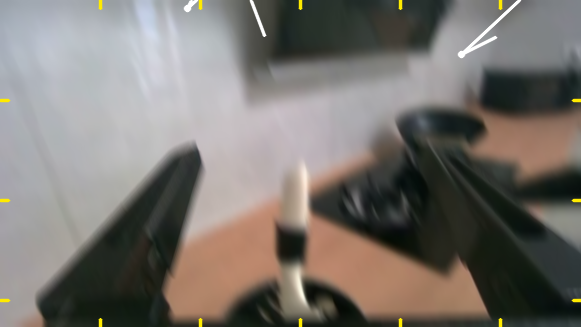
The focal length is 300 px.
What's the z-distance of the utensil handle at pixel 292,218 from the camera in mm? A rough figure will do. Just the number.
241

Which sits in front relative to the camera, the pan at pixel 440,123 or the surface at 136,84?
surface at 136,84

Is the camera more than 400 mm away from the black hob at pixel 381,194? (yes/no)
yes

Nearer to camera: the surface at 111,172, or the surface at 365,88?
surface at 111,172

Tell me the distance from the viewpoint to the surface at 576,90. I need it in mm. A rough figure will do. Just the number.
1410

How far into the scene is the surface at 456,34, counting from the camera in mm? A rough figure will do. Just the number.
1444

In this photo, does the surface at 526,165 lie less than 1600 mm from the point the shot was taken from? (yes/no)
yes

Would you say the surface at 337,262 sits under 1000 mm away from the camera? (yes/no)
yes

